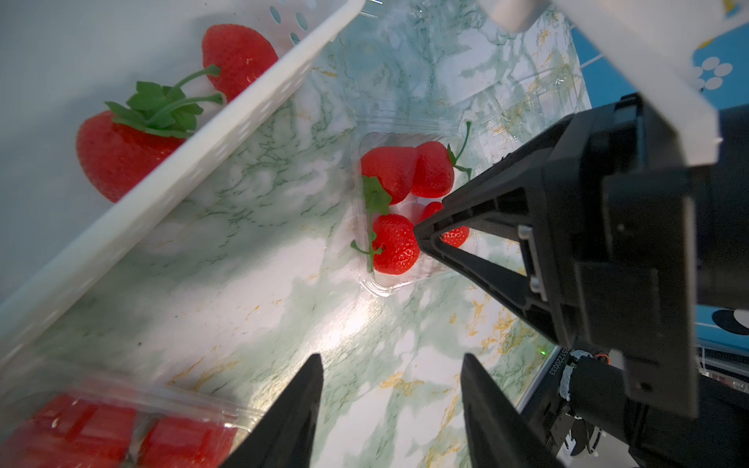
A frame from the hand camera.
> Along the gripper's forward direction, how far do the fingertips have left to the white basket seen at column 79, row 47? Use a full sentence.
Along where the gripper points, the separation between its tips and the white basket seen at column 79, row 47 is 3.3 inches.
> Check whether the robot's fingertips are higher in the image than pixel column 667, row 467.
Yes.
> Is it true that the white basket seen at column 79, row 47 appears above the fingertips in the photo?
Yes.
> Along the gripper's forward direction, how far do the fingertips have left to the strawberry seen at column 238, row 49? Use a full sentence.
Along where the gripper points, the separation between its tips and the strawberry seen at column 238, row 49 is 3.7 inches.
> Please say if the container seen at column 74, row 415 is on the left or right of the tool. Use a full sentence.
In the photo, the container seen at column 74, row 415 is found to the left of the gripper.
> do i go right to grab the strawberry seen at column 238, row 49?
no
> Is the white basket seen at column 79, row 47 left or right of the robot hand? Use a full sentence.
Relative to the gripper, the white basket seen at column 79, row 47 is on the left.
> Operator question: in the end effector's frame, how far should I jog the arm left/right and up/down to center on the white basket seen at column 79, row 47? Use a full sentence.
The alignment correction needed for the white basket seen at column 79, row 47 in gripper coordinates is 5.7 inches to the left and 4.0 inches up.
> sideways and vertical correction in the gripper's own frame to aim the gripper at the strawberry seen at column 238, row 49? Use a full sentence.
Aligning the claw with the strawberry seen at column 238, row 49 in the gripper frame takes 3.0 inches to the left and 4.0 inches up.
